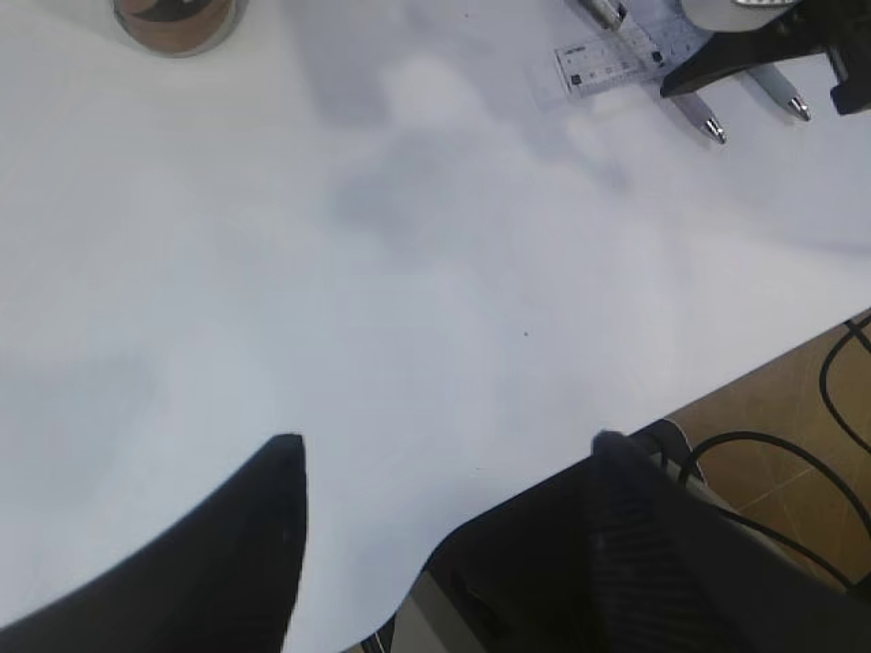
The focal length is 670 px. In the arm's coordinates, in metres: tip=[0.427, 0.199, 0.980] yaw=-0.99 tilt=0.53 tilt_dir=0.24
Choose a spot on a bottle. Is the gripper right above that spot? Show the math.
Bottle: pixel (177, 27)
Where the gripper would land: (358, 422)
Error right in the image ≈ -0.086 m
Error up in the image ≈ 0.173 m
Image right, in the arm's axes = (cos(yaw), sin(yaw)) = (cos(-0.99), sin(-0.99)) = (0.549, -0.836)
Image up, in the arm's axes = (-sin(yaw), cos(yaw)) = (0.836, 0.549)
Move = error right × image right + error up × image up = -0.086 × (0.549, -0.836) + 0.173 × (0.836, 0.549) = (0.097, 0.167) m
Target = tip + move = (0.427, 0.199) + (0.097, 0.167) = (0.524, 0.366) m
Distance to move = √(0.097² + 0.167²) = 0.193 m
Lined up (within 0.02 m)? 0.193 ≥ 0.02, so no
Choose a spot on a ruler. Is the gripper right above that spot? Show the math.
Ruler: pixel (640, 53)
Where the gripper would land: (358, 422)
Error right in the image ≈ 0.148 m
Error up in the image ≈ 0.200 m
Image right, in the arm's axes = (cos(yaw), sin(yaw)) = (cos(-0.99), sin(-0.99)) = (0.549, -0.836)
Image up, in the arm's axes = (-sin(yaw), cos(yaw)) = (0.836, 0.549)
Move = error right × image right + error up × image up = 0.148 × (0.549, -0.836) + 0.200 × (0.836, 0.549) = (0.248, -0.014) m
Target = tip + move = (0.427, 0.199) + (0.248, -0.014) = (0.675, 0.185) m
Distance to move = √(0.248² + (-0.014)²) = 0.248 m
Lined up (within 0.02 m)? 0.248 ≥ 0.02, so no
